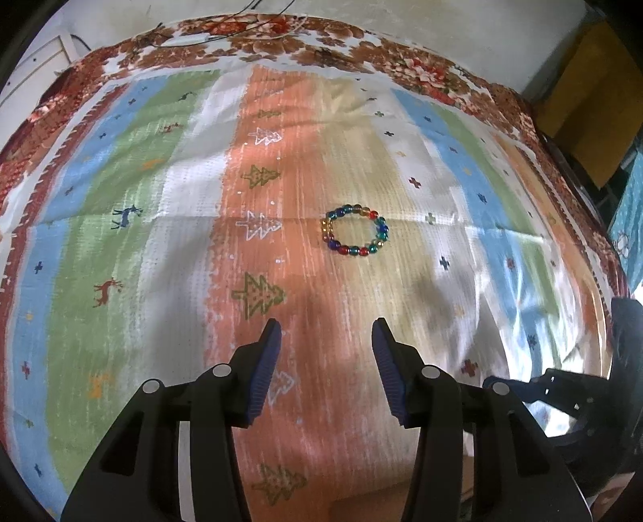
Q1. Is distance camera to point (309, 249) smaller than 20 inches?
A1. yes

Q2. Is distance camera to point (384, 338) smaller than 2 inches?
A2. no

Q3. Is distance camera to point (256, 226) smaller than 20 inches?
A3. yes

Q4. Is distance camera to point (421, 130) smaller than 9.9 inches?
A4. no

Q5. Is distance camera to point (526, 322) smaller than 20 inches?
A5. yes

